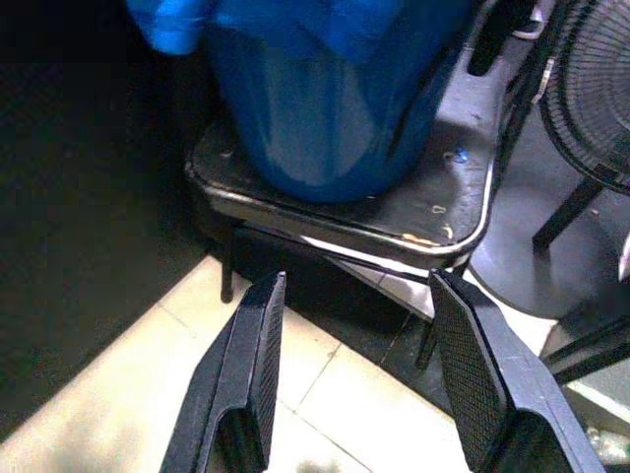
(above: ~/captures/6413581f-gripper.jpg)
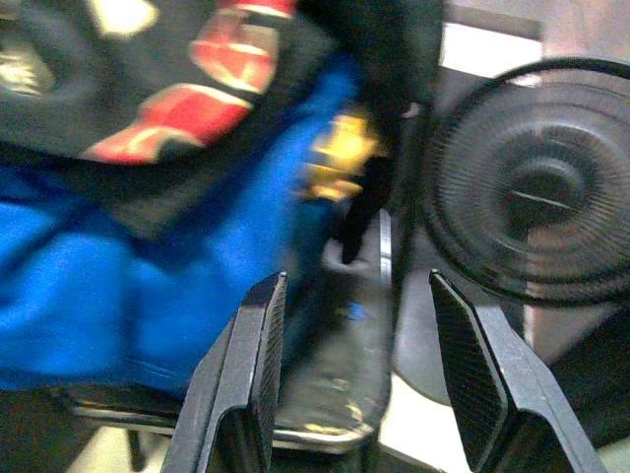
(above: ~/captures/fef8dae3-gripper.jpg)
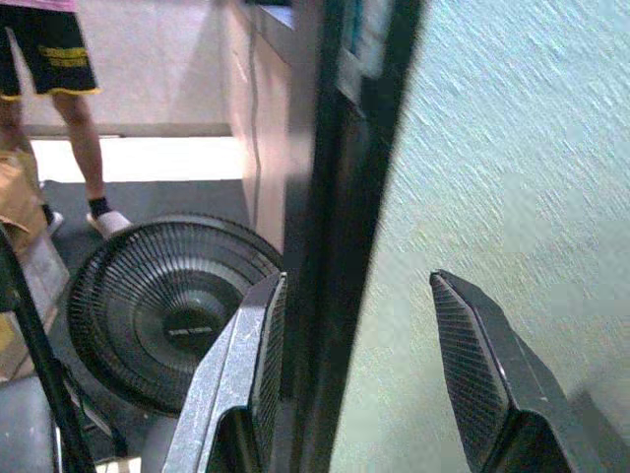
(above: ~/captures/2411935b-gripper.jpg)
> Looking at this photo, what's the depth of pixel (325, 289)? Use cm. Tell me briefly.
The camera is 30.4 cm from pixel (325, 289).
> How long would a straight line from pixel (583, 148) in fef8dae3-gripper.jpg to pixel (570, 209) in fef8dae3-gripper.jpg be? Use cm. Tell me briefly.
Close to 7.6 cm.
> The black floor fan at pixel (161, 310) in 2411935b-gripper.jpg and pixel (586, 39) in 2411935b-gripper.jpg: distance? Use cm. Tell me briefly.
Best guess: 57.6 cm.
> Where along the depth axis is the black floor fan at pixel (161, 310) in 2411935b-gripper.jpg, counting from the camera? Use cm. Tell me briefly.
The depth is 59.4 cm.
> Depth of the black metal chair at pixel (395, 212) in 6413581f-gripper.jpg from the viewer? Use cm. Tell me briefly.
Roughly 45.7 cm.
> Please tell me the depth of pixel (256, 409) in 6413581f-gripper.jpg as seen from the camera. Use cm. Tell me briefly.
About 7.0 cm from the camera.
